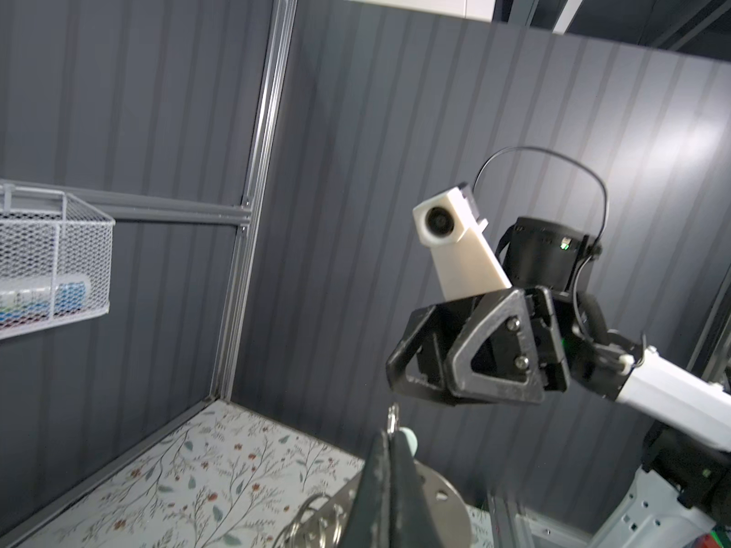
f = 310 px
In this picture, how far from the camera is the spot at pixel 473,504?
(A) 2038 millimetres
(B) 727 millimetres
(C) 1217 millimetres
B
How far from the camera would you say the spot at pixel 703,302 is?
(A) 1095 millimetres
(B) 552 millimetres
B
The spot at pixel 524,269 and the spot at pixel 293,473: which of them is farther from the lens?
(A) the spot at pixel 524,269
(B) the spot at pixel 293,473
B
